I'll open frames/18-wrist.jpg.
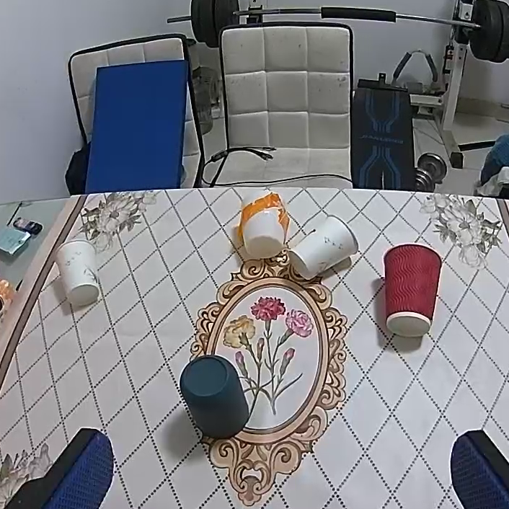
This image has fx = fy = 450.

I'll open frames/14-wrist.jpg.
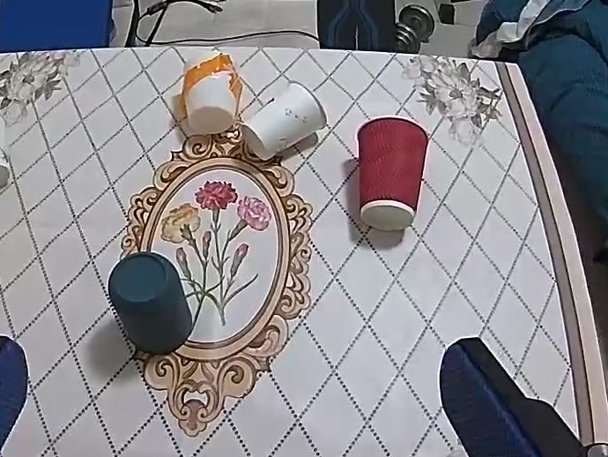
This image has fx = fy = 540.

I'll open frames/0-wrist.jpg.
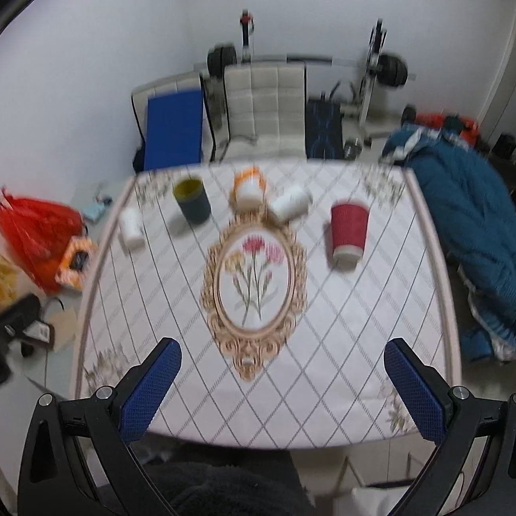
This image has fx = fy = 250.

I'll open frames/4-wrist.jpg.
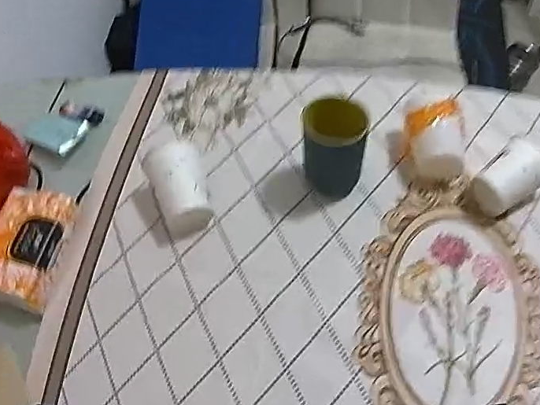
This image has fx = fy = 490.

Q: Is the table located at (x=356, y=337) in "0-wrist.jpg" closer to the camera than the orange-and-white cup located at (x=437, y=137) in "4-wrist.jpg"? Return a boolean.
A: true
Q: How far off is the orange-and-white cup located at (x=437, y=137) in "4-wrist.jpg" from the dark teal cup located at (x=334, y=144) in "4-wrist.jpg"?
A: 135 millimetres
